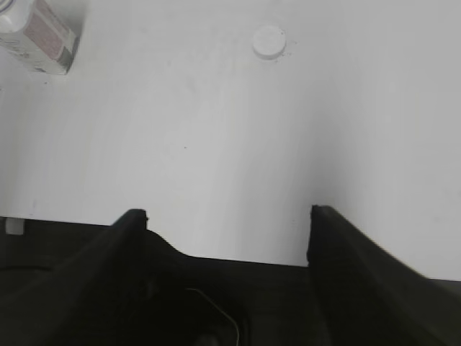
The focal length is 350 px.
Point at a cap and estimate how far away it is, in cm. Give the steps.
Location: (269, 40)
Endpoints: (252, 42), (286, 42)
Apparent size = 286 - 252 = 34 px
True size ≈ 4.0 cm
Distance from the camera = focal length × true size / apparent size = 350 × 4.0 / 34 = 41.2 cm
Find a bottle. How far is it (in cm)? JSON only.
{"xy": [39, 34], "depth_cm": 37.4}
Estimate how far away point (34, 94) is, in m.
0.44
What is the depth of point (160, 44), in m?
0.44
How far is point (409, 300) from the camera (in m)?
0.07
